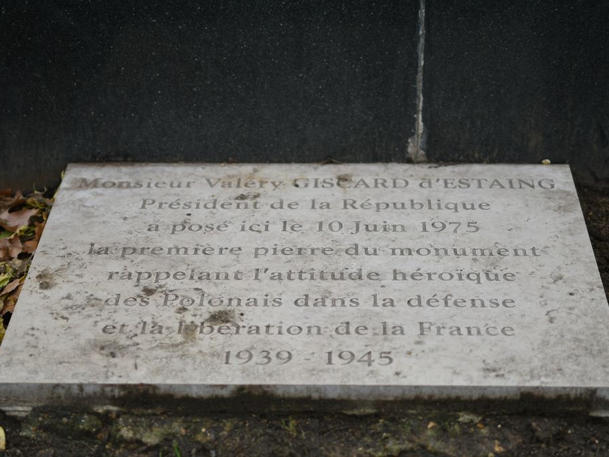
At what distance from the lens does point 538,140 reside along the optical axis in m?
3.63

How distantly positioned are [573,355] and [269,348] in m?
0.99

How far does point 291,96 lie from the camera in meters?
3.58

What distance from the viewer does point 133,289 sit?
2.90 meters

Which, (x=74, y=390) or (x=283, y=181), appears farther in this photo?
(x=283, y=181)

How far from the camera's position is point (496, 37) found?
345 centimetres

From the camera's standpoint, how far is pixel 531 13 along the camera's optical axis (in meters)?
3.41

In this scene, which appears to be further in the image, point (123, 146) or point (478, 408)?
point (123, 146)

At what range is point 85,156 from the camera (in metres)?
3.68

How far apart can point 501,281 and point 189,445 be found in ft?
4.04

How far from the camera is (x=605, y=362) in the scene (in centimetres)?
258

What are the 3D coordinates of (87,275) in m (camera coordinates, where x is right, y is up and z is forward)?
(-0.80, -0.17, 2.96)

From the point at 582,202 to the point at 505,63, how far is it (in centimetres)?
72

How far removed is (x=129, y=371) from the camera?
102 inches

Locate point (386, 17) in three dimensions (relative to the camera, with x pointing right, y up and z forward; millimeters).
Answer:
(350, 899, 3431)

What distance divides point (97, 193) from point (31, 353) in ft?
3.11

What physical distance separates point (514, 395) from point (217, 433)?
0.95m

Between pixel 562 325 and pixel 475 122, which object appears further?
pixel 475 122

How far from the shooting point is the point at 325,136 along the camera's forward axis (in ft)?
12.0

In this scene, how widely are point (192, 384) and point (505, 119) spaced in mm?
1905

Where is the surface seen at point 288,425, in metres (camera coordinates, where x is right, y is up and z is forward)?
(-0.05, -0.64, 2.61)
